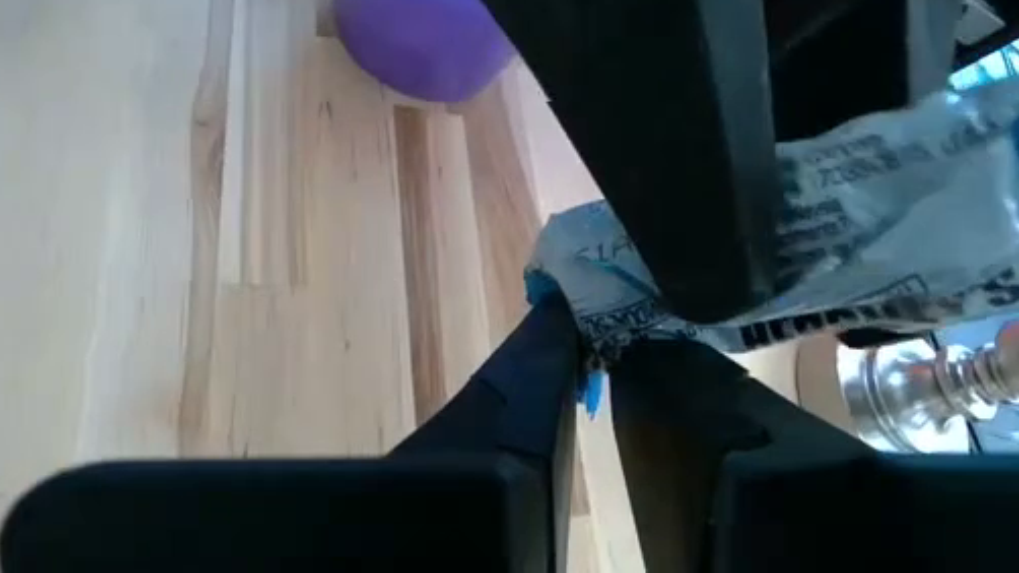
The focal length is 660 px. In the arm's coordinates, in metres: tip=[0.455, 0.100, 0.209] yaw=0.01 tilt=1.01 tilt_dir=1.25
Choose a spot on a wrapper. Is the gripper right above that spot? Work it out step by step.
Wrapper: at (888, 218)
Spot straight below the gripper: (328, 506)
Error right in the picture: about 0.016 m
Error up in the picture: about 0.001 m
Picture right, in the arm's axes = (cos(yaw), sin(yaw)) = (cos(0.01), sin(0.01)) = (1.000, 0.010)
Picture up, in the arm's axes = (-sin(yaw), cos(yaw)) = (-0.010, 1.000)
Move = error right * picture right + error up * picture up = 0.016 * (1.000, 0.010) + 0.001 * (-0.010, 1.000) = (0.016, 0.001) m
New position = tip + move = (0.455, 0.100) + (0.016, 0.001) = (0.471, 0.101) m
Length of the move = sqrt(0.016^2 + 0.001^2) = 0.016 m
Lined up (within 0.02 m)? 0.016 < 0.02, so yes
